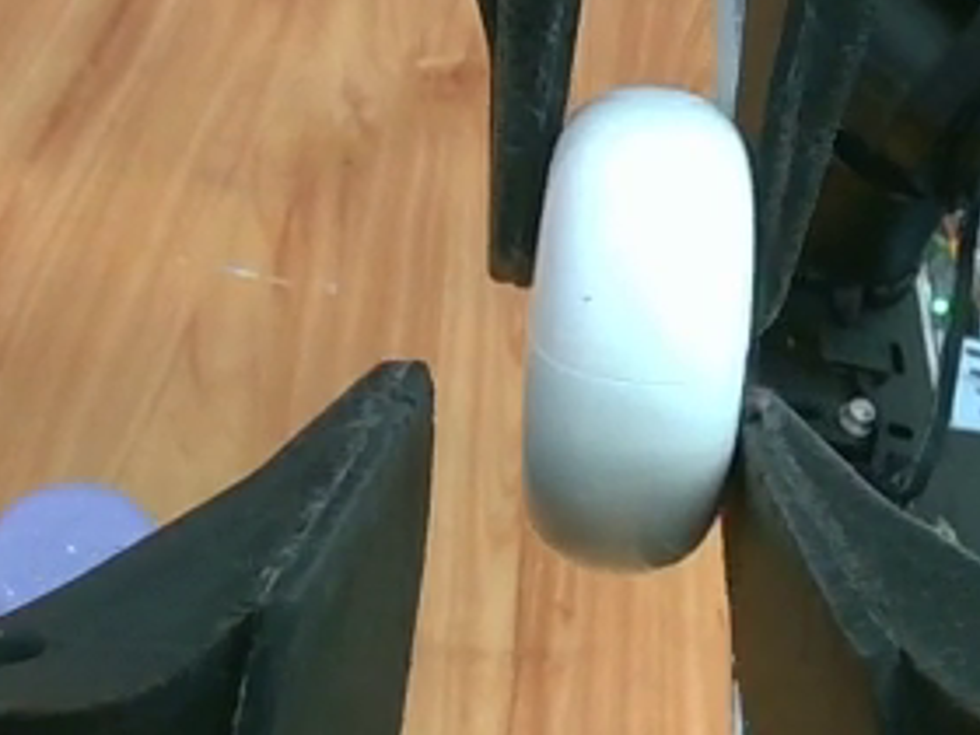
Give your best guess for how wide the white earbud is. Give it in centimeters. Return JSON.
=> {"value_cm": 2.0}
Could you estimate how far the white earbud is from the camera (centimeters)? Return JSON.
=> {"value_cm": 11.8}
Figure out the length of the white earbud. Give it in centimeters. Return JSON.
=> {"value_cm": 4.4}
Along the viewing direction, how far away is the round pale purple case (centimeters)? Return JSON.
=> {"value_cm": 36.8}
